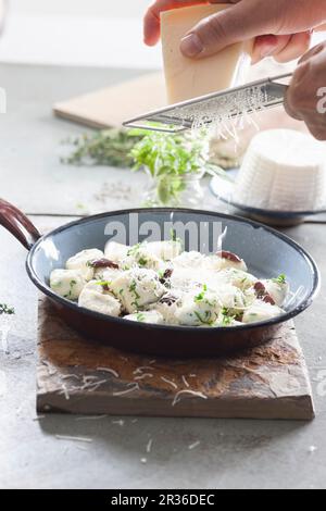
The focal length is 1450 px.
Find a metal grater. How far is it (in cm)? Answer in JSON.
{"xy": [214, 106], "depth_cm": 113.2}
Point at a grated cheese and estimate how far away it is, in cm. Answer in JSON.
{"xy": [73, 438], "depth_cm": 101.5}
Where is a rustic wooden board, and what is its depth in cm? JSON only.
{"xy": [163, 379], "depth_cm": 105.1}
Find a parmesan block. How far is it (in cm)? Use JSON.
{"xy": [195, 69], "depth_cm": 119.6}
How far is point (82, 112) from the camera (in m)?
1.691
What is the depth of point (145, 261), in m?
1.146
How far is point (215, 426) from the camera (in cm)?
103.7
